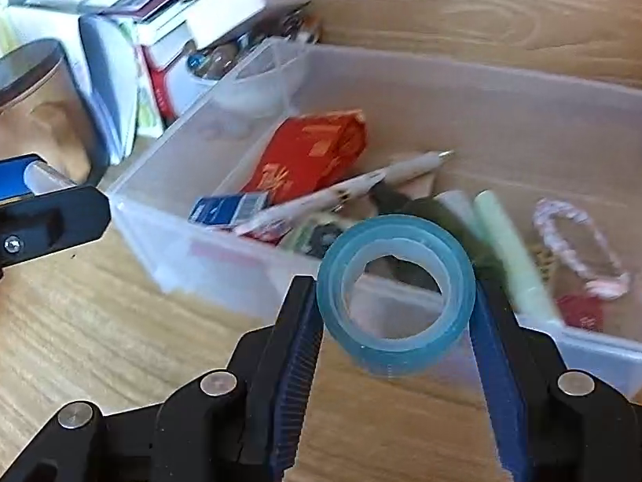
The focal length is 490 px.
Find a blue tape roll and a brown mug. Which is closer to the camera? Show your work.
Blue tape roll: at (407, 238), depth ≈ 12.1 cm
Brown mug: at (23, 103), depth ≈ 25.5 cm
Compare the depths: 12.1 < 25.5
Closer: blue tape roll
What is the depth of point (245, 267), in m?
0.194
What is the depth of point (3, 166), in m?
0.174
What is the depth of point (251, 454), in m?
0.063
